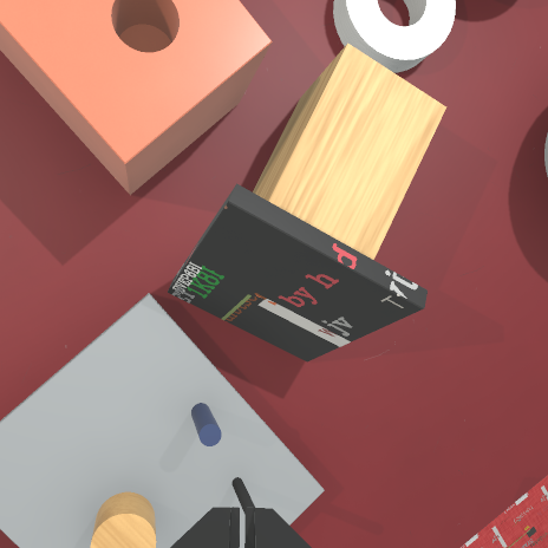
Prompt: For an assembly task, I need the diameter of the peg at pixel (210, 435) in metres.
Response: 0.011 m.

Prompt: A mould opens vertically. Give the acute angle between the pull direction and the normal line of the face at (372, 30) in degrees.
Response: 0 degrees.

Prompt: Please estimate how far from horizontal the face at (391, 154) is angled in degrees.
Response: 0 degrees.

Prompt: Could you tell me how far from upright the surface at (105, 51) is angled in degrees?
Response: 90 degrees.

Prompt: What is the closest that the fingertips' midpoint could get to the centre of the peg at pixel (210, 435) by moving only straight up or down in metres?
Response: 0.025 m.

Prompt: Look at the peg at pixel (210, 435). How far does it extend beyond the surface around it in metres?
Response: 0.040 m.

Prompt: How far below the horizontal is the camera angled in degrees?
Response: 75 degrees.

